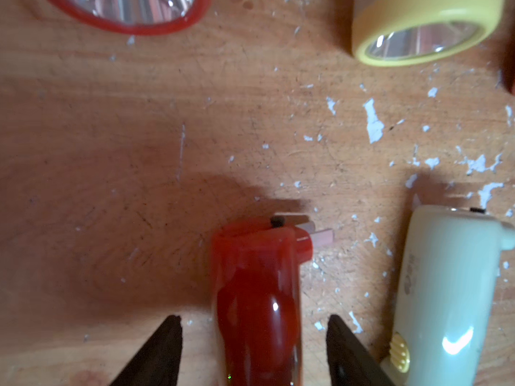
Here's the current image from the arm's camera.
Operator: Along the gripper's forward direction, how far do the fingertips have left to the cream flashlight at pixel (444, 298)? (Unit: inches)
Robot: 0.7 inches
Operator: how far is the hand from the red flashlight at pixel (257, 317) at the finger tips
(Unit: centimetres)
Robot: 1.9 centimetres
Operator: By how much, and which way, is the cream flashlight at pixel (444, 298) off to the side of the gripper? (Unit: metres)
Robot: right by 0.091 metres
